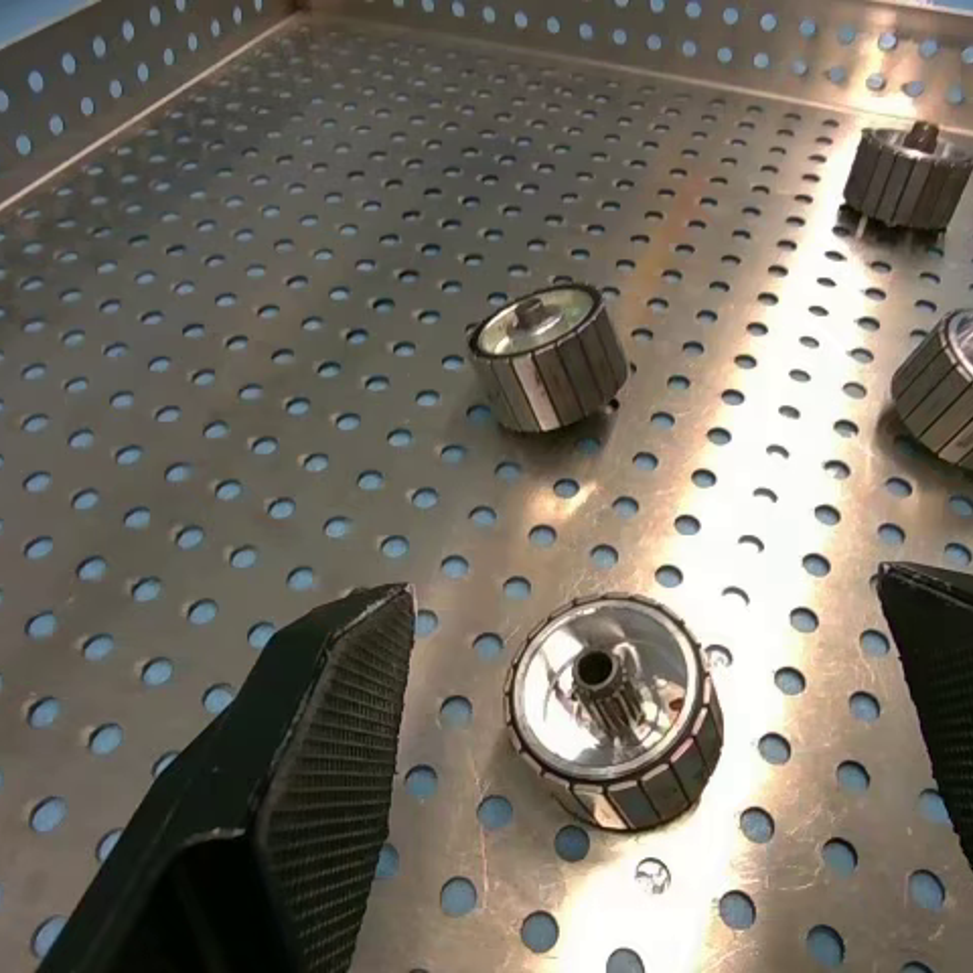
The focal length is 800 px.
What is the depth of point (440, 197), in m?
0.274
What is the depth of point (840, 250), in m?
0.259
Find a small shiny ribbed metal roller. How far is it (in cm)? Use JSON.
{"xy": [552, 363], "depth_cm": 18.3}
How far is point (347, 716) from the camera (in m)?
0.081
